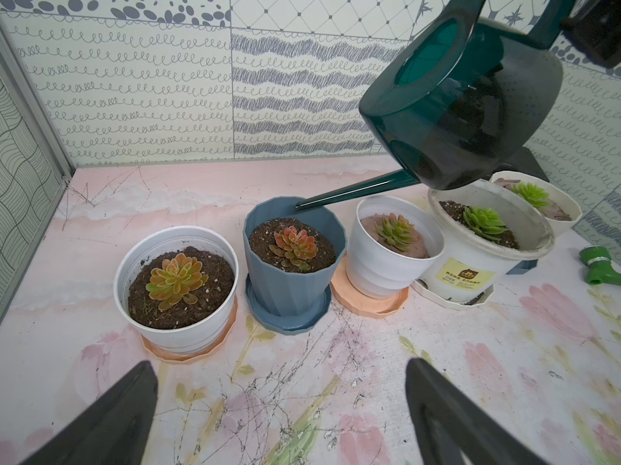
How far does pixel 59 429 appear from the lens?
0.257 m

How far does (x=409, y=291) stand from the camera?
475mm

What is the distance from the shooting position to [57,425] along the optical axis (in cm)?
25.8

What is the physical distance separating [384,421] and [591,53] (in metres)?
0.375

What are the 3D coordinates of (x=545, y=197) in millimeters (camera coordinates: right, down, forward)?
(410, -59, 511)

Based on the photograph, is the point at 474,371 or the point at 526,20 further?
the point at 526,20

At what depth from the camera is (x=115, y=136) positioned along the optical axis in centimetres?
54.6

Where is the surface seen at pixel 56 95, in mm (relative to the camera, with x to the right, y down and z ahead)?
(-510, -257, 461)

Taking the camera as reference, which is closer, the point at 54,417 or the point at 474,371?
the point at 54,417

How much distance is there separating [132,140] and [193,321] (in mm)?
506

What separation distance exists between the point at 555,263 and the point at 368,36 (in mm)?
597

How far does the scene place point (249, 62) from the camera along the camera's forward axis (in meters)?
0.545

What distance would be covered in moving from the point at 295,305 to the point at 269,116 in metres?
0.471

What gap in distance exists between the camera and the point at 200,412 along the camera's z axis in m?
0.296

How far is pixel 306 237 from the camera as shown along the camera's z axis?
0.356 meters

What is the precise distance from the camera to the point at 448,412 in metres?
0.079

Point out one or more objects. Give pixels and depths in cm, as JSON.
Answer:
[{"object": "watering can", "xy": [457, 112], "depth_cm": 26.3}]

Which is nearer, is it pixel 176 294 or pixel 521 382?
pixel 176 294
